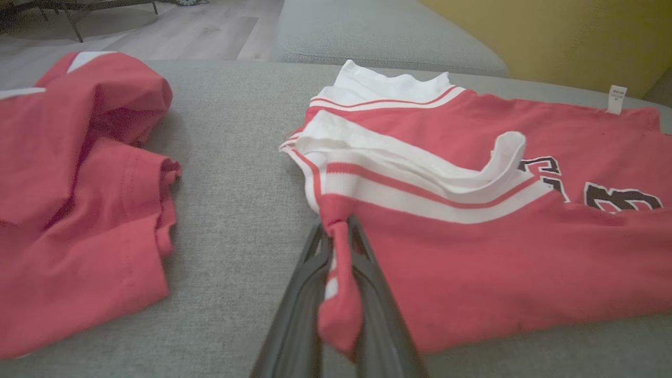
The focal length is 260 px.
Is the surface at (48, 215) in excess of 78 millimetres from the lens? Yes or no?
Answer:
Yes.
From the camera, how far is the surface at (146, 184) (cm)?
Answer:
14.4 centimetres.
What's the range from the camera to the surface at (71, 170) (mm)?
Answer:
137 millimetres.
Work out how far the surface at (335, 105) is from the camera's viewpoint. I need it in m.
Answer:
0.231 metres.
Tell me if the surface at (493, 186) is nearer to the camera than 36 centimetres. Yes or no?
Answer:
Yes.
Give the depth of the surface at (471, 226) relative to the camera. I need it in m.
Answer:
0.140 metres.
